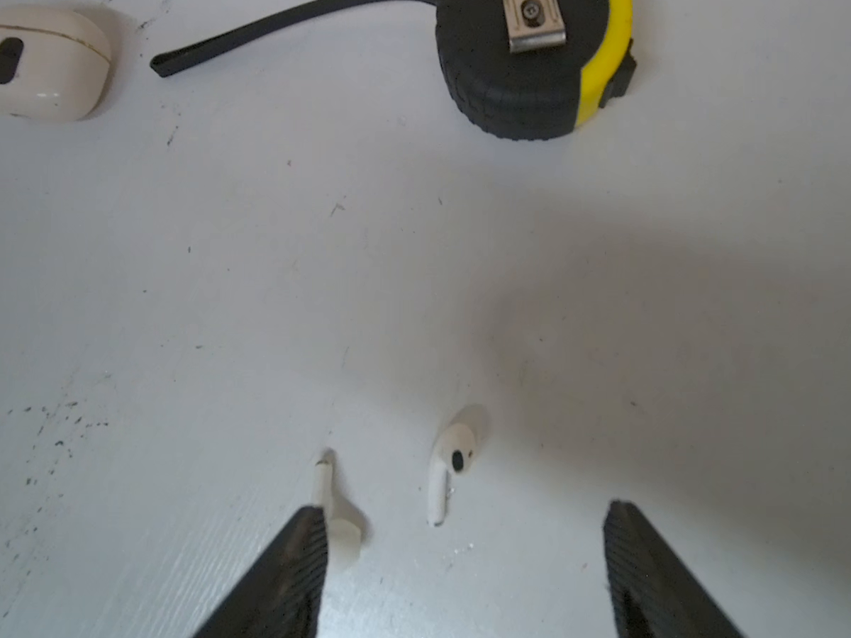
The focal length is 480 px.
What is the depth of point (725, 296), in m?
0.172
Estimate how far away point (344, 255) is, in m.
0.187
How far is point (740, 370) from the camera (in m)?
0.166
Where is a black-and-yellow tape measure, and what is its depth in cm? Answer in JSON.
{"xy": [534, 32], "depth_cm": 15.9}
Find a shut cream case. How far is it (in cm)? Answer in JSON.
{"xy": [39, 62], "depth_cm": 19.2}
